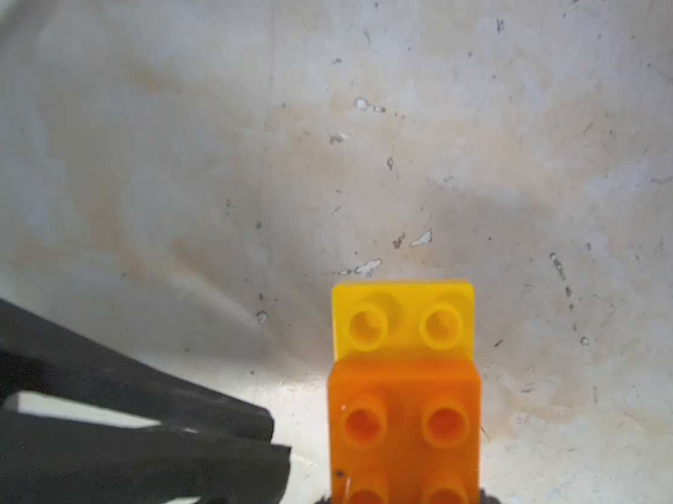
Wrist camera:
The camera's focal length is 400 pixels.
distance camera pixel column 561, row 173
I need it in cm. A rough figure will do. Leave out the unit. 12
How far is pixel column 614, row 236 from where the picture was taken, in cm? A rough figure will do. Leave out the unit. 12
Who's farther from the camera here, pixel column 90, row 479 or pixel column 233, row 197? pixel column 233, row 197
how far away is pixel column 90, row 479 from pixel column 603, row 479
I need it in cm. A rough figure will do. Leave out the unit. 16
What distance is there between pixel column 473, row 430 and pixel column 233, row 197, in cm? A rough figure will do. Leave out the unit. 11
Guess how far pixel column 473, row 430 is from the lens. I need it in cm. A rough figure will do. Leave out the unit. 7
